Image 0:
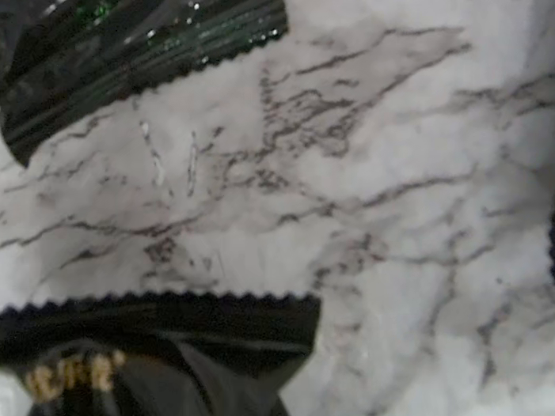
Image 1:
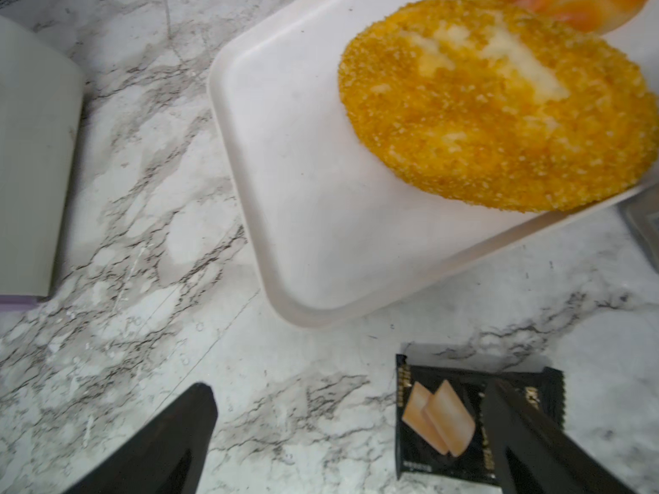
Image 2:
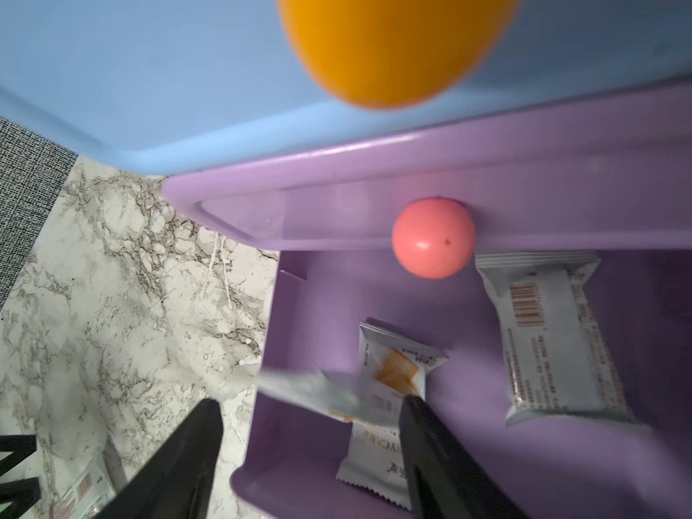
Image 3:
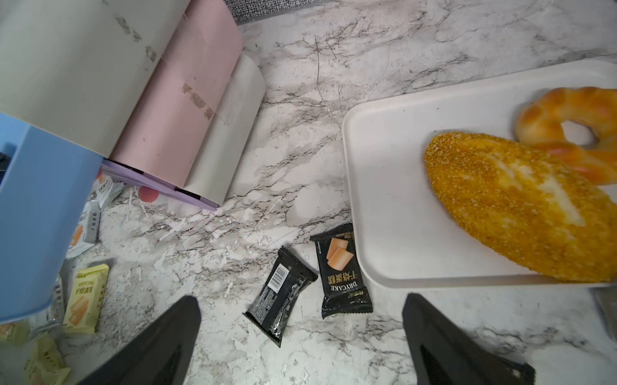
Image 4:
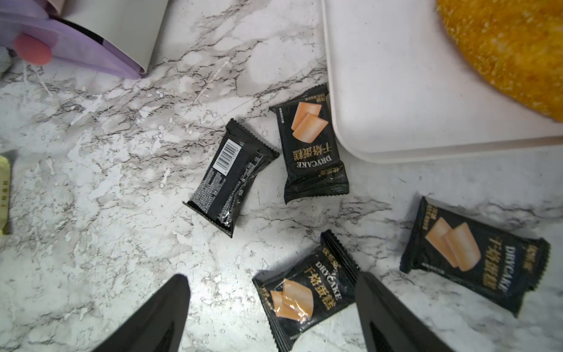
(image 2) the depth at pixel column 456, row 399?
7.4 inches

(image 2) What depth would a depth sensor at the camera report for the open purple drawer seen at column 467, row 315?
7.4 inches

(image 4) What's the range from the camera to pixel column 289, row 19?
7.8 inches

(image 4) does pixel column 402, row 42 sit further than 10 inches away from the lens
No

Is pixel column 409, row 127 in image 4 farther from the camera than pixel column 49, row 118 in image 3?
Yes

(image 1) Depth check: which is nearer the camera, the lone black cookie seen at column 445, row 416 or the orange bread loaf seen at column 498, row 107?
The orange bread loaf

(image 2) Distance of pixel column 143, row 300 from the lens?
11.9 inches

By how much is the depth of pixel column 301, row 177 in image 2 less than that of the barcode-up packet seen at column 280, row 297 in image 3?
6.5 inches

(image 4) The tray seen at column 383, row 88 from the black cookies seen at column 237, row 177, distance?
5.6 inches

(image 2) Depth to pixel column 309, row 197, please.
3.7 inches

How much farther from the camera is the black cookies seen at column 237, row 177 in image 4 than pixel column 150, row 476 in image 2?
4.4 inches

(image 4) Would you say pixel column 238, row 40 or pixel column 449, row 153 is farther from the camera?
Pixel column 238, row 40

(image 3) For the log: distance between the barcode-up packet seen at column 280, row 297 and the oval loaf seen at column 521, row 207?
9.3 inches

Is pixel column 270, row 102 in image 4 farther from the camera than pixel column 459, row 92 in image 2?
Yes

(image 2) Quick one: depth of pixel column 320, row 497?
6.2 inches

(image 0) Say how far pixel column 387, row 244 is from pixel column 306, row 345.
1.4 inches

